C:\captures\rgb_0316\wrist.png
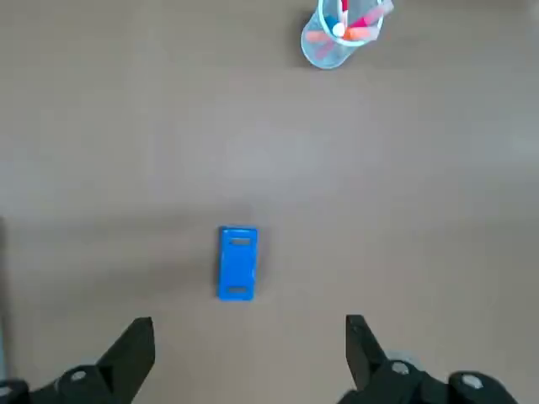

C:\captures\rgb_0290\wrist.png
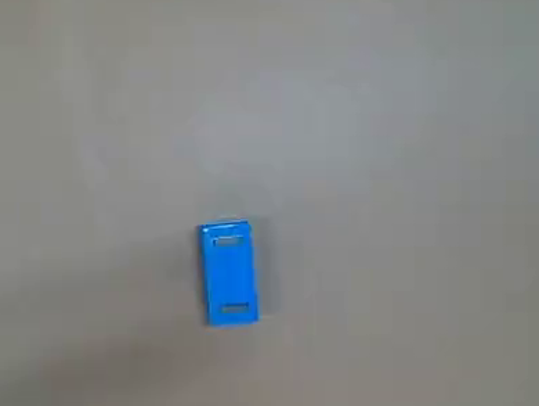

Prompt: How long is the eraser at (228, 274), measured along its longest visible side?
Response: 10.9 cm

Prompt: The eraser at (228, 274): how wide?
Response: 5.6 cm

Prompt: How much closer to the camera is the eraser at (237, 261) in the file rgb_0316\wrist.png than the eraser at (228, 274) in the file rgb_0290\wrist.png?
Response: 8.1 cm

